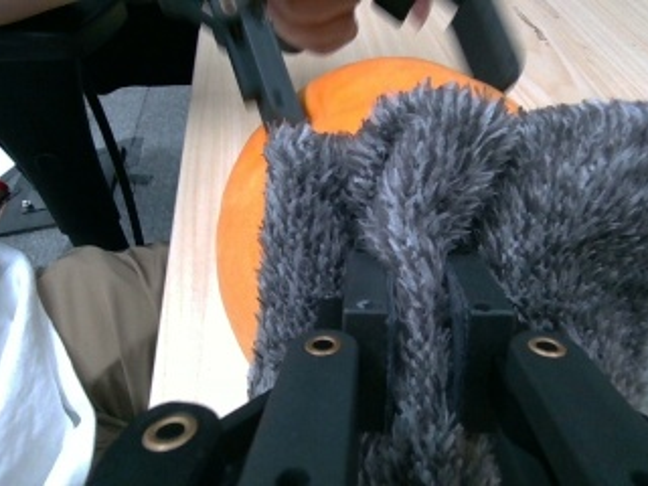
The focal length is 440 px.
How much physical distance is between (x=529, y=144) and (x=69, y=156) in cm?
43.7

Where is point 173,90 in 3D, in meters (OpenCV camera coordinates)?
(-0.558, -0.572, 1.698)

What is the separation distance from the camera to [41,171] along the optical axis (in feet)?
1.403

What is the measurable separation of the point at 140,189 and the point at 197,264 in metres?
1.243

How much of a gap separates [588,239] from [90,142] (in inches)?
17.63

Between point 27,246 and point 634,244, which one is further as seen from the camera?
point 27,246

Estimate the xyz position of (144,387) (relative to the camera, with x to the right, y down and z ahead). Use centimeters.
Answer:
(-11.8, 9.6, 30.3)

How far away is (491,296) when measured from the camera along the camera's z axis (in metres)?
0.070

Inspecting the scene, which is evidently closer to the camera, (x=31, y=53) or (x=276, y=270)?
(x=276, y=270)

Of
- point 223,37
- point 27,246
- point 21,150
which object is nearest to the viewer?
point 223,37

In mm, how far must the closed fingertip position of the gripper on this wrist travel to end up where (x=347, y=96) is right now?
60

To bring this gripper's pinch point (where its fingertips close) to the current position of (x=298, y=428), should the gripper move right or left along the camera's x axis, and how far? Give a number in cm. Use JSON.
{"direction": "left", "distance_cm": 2.2}

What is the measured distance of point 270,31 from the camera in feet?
0.477

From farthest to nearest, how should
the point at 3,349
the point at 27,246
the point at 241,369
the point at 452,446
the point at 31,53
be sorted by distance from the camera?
the point at 27,246, the point at 31,53, the point at 3,349, the point at 241,369, the point at 452,446

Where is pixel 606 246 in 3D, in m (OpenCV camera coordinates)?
(0.054, 0.001, 0.079)

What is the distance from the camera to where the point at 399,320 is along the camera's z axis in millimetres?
75

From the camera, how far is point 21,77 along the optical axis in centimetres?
34.5

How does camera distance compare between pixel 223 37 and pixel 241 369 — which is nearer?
pixel 223 37

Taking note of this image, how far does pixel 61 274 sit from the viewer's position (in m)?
0.331

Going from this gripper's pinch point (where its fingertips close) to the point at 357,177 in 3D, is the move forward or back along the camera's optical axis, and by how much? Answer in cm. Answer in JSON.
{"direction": "back", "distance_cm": 2.8}

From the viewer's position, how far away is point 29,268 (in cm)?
32.7

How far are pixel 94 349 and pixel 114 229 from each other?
0.231 m

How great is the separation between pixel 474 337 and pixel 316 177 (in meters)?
0.040

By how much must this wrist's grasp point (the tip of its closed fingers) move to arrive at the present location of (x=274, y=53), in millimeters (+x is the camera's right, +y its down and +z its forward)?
(-35, -68, 34)

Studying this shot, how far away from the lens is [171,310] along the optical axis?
211 millimetres

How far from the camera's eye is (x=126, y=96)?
5.625ft

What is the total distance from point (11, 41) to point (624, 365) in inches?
15.42
